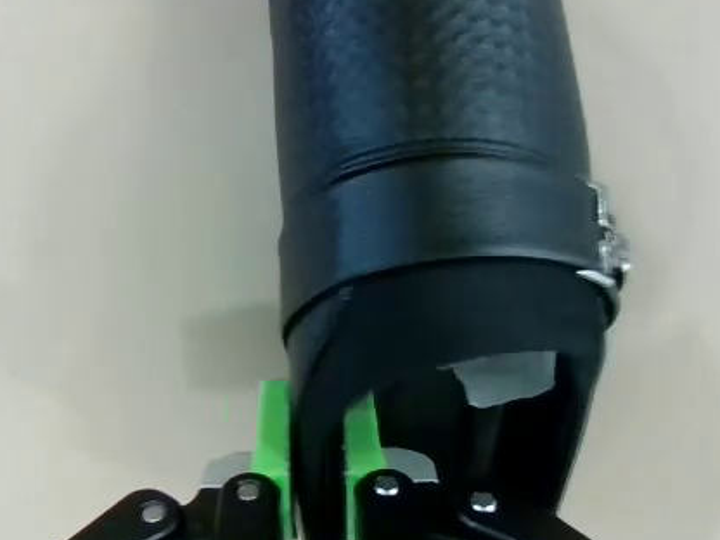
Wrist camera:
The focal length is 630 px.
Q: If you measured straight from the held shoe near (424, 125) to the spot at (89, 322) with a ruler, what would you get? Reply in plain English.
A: approx 15.8 cm
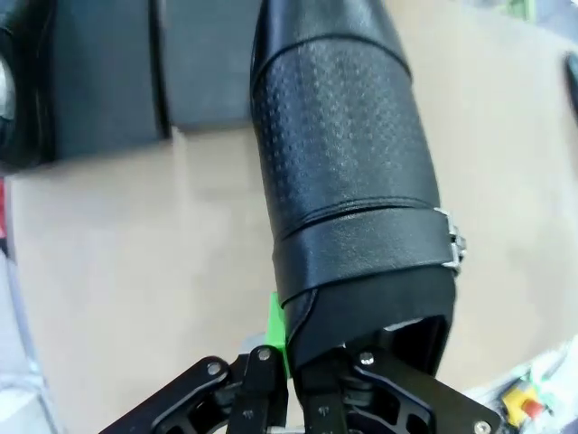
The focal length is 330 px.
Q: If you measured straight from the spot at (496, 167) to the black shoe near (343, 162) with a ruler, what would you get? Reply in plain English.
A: approx 41.2 cm
